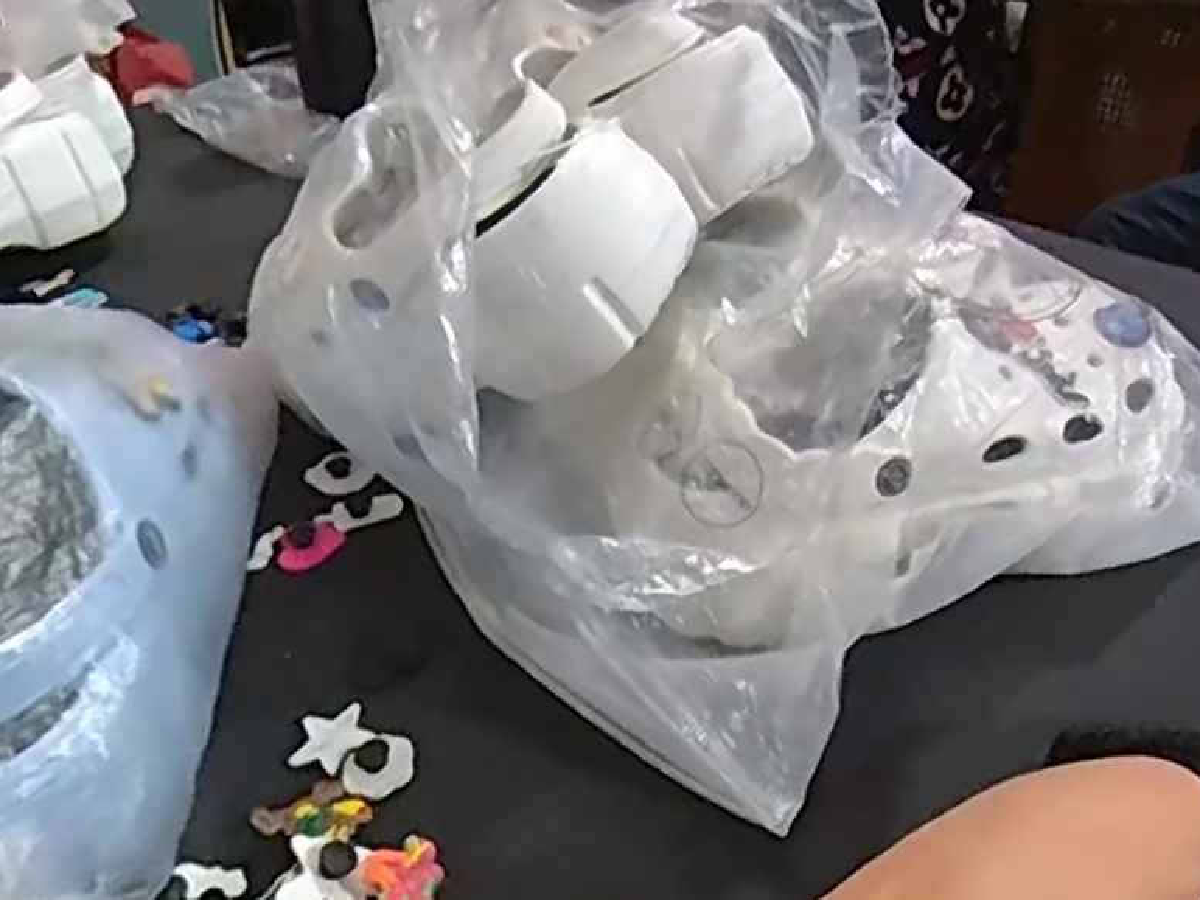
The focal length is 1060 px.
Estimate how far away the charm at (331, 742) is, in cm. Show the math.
Edges: (287, 764), (361, 704)
Real size ≈ 3.3 cm
Size in pixels = √((361 − 287)² + (764 − 704)²) = 95 px
Depth = focal length × real size / size in pixels = 1060 × 3.3 / 95 = 36.8 cm
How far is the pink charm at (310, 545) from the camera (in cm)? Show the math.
Edges: (277, 566), (343, 532)
Real size ≈ 3.2 cm
Size in pixels = √((343 − 277)² + (566 − 532)²) = 74 px
Depth = focal length × real size / size in pixels = 1060 × 3.2 / 74 = 45.8 cm
